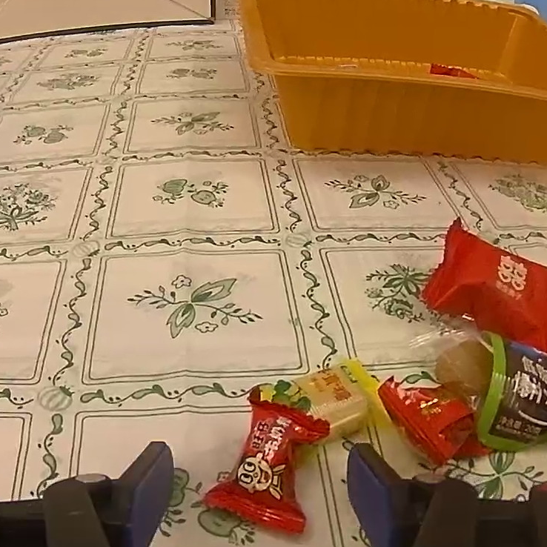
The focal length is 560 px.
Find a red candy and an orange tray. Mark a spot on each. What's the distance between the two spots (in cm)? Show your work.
Red candy: at (261, 491), depth ≈ 15.7 cm
Orange tray: at (525, 110), depth ≈ 29.0 cm
Offset in the image plane ≈ 23.8 cm
Depth offset = 29.0 - 15.7 = 13.3 cm
Total distance = √(offset in the image plane² + depth offset²) = √(23.8² + 13.3²) = 27.3 cm
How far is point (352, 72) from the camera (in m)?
0.266
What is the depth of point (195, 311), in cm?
22.7
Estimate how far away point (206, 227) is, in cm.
26.8
